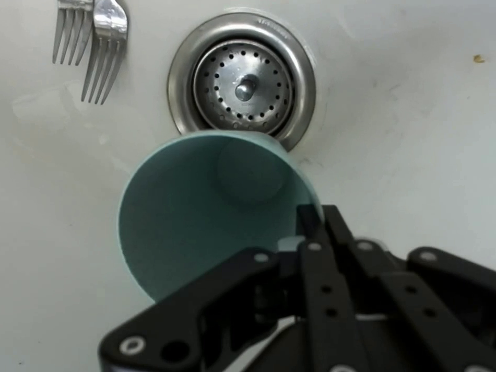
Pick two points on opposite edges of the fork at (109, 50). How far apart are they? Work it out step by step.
Physical size ~ 2.6 cm
Opposite edges: (91, 48), (125, 52)
Size in pixels = sqrt((125 - 91)**2 + (52 - 48)**2) = 34 px
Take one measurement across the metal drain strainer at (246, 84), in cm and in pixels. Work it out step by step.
Physical size ~ 8.0 cm
Opposite edges: (193, 80), (292, 89)
Size in pixels = sqrt((292 - 193)**2 + (89 - 80)**2) = 99 px
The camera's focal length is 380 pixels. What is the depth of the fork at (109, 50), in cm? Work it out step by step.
Distance = focal length * physical size / size in pixels = 380 * 2.6 / 34 = 29.1 cm
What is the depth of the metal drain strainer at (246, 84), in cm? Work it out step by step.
Distance = focal length * physical size / size in pixels = 380 * 8.0 / 99 = 30.7 cm
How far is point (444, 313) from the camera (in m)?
0.089
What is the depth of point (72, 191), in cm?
33.2
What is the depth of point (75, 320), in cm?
33.6
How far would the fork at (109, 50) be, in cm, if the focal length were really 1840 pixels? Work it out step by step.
Distance = focal length * physical size / size in pixels = 1840 * 2.6 / 34 = 140.7 cm
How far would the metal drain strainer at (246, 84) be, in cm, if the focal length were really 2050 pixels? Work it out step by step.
Distance = focal length * physical size / size in pixels = 2050 * 8.0 / 99 = 165.7 cm
